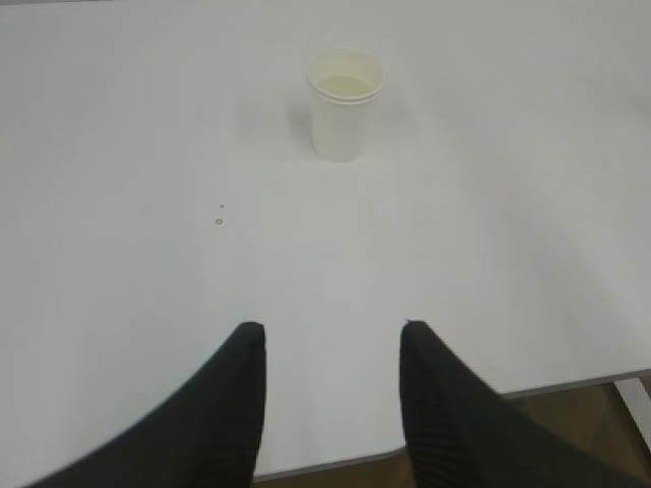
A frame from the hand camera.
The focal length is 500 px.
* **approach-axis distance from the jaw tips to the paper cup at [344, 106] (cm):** 33.7
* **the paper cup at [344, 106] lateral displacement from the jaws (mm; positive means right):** +11
